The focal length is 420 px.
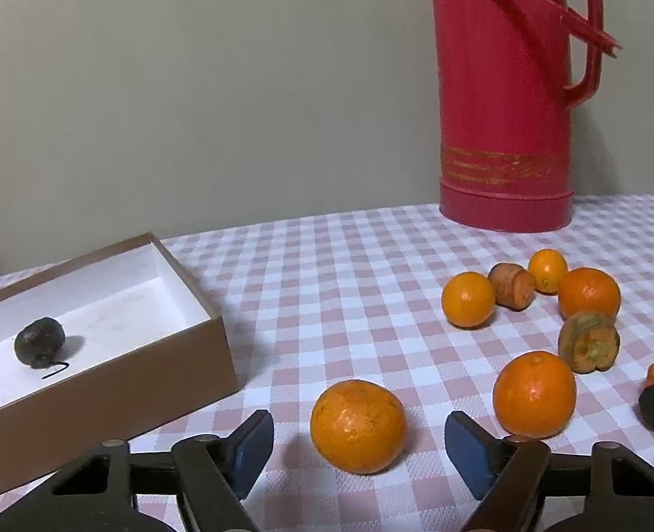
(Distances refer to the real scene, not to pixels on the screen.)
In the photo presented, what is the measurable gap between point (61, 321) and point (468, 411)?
332 mm

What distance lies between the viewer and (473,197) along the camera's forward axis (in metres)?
0.400

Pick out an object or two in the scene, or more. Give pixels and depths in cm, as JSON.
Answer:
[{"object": "dark round fruit", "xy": [40, 341], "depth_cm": 24.2}, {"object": "tall red thermos", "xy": [506, 82], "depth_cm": 33.8}]

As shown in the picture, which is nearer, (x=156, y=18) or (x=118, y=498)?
(x=118, y=498)

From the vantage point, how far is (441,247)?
36.6 cm

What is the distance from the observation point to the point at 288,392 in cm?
21.0

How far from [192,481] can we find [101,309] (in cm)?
30.3

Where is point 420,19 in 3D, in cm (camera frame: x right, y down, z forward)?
(10.7, -30.6, 44.2)

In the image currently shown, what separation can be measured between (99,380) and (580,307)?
0.262 m

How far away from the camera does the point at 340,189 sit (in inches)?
20.62

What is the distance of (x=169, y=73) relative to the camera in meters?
0.457

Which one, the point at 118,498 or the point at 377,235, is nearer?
the point at 118,498

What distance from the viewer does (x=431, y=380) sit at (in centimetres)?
20.5

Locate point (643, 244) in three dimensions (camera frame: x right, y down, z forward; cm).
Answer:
(31.7, -3.2, 33.5)

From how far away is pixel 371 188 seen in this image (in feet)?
1.716

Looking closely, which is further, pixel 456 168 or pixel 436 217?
pixel 436 217

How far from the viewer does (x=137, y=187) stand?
51.1cm

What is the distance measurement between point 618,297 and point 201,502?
249 mm
